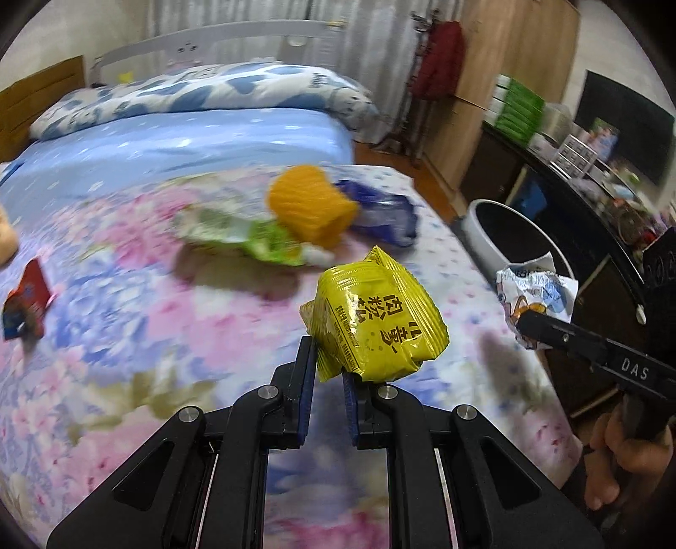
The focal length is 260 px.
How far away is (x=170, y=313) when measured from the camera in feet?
0.58

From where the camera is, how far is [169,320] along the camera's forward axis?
0.17m

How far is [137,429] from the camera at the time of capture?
11.5cm

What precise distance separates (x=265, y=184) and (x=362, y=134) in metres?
2.15

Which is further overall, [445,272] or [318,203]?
[445,272]

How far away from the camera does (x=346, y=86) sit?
728 millimetres

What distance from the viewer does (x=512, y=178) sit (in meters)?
0.94

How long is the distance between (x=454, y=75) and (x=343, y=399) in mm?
2052

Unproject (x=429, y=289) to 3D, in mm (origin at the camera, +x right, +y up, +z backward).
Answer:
(97, -11, -232)

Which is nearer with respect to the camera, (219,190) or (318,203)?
(318,203)

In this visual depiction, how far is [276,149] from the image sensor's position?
1.441 ft

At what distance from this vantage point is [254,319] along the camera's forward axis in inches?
7.39

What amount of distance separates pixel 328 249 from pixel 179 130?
0.67m

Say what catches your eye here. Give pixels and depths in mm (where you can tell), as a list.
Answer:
- yellow snack packet (375, 324): 87 mm
- green pouch (253, 237)
- orange foam net (313, 206)
- red packet (26, 299)
- dark cabinet (562, 202)
- blue wrapper (385, 216): 234 mm

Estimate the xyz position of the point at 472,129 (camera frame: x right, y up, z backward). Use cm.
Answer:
(91.8, 92.6, -125.1)

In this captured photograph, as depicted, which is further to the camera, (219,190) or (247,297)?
(219,190)

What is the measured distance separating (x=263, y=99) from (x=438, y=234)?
777 mm

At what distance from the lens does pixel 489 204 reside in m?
0.33
